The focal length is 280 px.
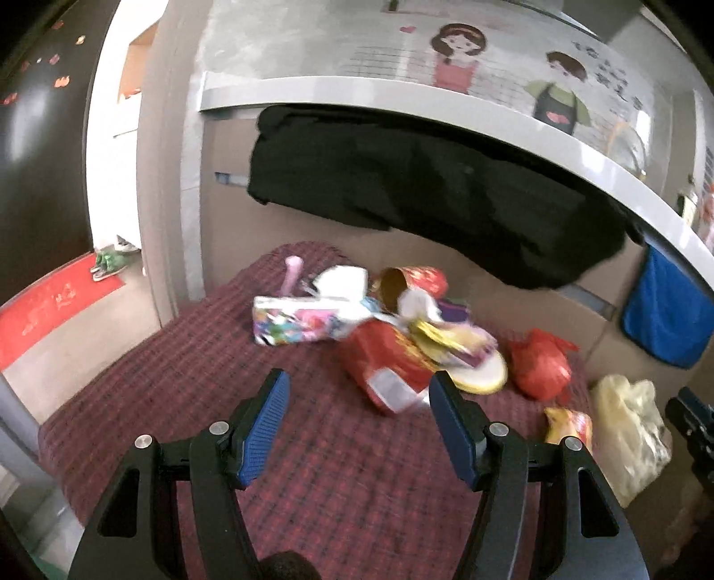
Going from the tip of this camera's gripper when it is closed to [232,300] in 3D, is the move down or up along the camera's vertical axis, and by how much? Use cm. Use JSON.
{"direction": "up", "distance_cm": 3.6}

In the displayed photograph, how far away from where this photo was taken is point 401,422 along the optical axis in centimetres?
24.0

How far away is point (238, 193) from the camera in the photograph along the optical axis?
1.742 feet

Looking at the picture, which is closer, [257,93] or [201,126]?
[257,93]

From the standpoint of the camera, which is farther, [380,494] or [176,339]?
[176,339]

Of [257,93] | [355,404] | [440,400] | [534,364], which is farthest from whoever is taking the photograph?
[257,93]

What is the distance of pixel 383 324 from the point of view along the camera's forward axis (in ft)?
0.907

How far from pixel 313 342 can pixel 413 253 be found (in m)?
0.232

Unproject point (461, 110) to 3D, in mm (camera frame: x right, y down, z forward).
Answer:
(142, -262, 290)

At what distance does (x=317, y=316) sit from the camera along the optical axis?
0.296 meters

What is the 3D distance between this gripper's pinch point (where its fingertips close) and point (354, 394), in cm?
14.2

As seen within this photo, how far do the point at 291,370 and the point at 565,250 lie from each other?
1.212 ft

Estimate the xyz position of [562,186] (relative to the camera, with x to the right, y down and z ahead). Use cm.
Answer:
(28.6, -16.0, 27.8)

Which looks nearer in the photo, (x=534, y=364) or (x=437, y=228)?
(x=534, y=364)

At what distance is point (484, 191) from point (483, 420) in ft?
1.085

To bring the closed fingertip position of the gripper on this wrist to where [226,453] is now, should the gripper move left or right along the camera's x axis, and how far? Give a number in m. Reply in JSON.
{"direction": "left", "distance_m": 0.038}

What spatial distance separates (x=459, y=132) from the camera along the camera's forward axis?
330mm

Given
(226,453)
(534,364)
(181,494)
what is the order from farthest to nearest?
(534,364) → (181,494) → (226,453)

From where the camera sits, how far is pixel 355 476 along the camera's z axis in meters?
0.189

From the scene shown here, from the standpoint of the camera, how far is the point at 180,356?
0.248 metres

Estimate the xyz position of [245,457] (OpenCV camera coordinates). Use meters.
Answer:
(-0.032, 0.044, 0.064)

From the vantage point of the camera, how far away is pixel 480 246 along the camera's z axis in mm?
360

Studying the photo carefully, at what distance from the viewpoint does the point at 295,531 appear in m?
0.141

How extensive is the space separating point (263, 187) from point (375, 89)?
24.6 centimetres

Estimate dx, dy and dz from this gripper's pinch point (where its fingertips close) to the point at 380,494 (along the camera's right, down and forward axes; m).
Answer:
(0.018, 0.118, 0.047)

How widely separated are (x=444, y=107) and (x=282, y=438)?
1.431ft

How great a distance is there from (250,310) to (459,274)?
0.322 m
